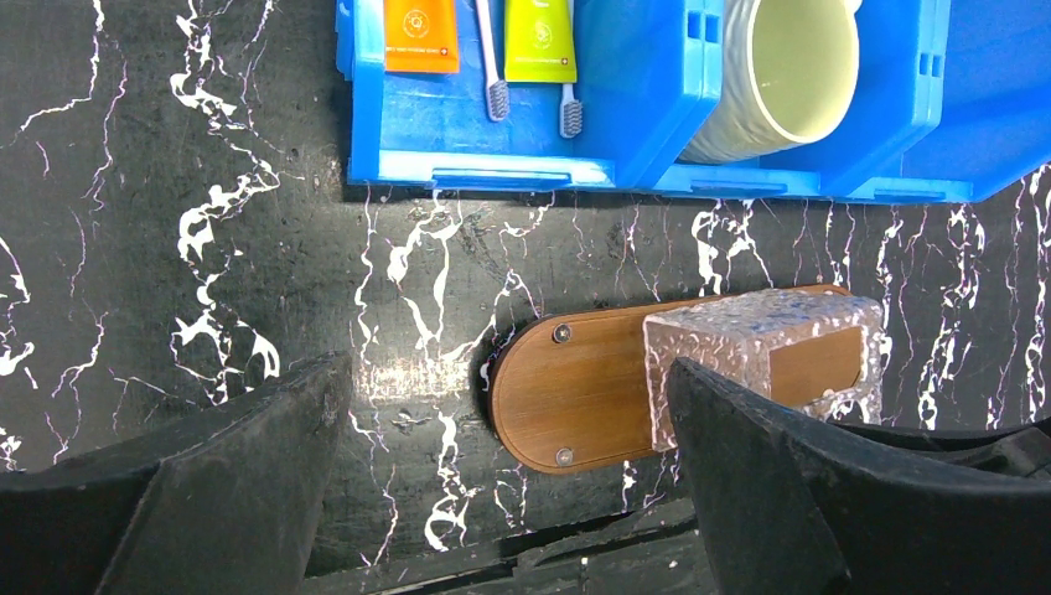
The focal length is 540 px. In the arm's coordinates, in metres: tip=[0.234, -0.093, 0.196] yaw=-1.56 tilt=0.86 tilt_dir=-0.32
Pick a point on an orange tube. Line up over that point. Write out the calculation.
Orange tube: at (414, 42)
Where the gripper would land: (404, 310)
Error right in the image ≈ 0.004 m
Error up in the image ≈ 0.147 m
Image right, in the arm's axes = (cos(yaw), sin(yaw)) = (cos(-1.56), sin(-1.56)) = (0.011, -1.000)
Image up, in the arm's axes = (-sin(yaw), cos(yaw)) = (1.000, 0.011)
Move = error right × image right + error up × image up = 0.004 × (0.011, -1.000) + 0.147 × (1.000, 0.011) = (0.147, -0.002) m
Goal = tip + move = (0.234, -0.093) + (0.147, -0.002) = (0.381, -0.095) m
Length of the move = √(0.147² + (-0.002)²) = 0.147 m
Already lined up (within 0.02 m)? 0.147 ≥ 0.02, so no
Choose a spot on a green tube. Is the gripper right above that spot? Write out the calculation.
Green tube: at (538, 27)
Where the gripper would land: (404, 310)
Error right in the image ≈ 0.075 m
Error up in the image ≈ 0.164 m
Image right, in the arm's axes = (cos(yaw), sin(yaw)) = (cos(-1.56), sin(-1.56)) = (0.011, -1.000)
Image up, in the arm's axes = (-sin(yaw), cos(yaw)) = (1.000, 0.011)
Move = error right × image right + error up × image up = 0.075 × (0.011, -1.000) + 0.164 × (1.000, 0.011) = (0.165, -0.073) m
Goal = tip + move = (0.234, -0.093) + (0.165, -0.073) = (0.399, -0.166) m
Length of the move = √(0.165² + (-0.073)²) = 0.180 m
Lined up (within 0.02 m)? 0.180 ≥ 0.02, so no
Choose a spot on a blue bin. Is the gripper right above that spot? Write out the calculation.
Blue bin: at (928, 102)
Where the gripper would land: (404, 310)
Error right in the image ≈ 0.269 m
Error up in the image ≈ 0.118 m
Image right, in the arm's axes = (cos(yaw), sin(yaw)) = (cos(-1.56), sin(-1.56)) = (0.011, -1.000)
Image up, in the arm's axes = (-sin(yaw), cos(yaw)) = (1.000, 0.011)
Move = error right × image right + error up × image up = 0.269 × (0.011, -1.000) + 0.118 × (1.000, 0.011) = (0.121, -0.268) m
Goal = tip + move = (0.234, -0.093) + (0.121, -0.268) = (0.355, -0.361) m
Length of the move = √(0.121² + (-0.268)²) = 0.294 m
Lined up (within 0.02 m)? 0.294 ≥ 0.02, so no
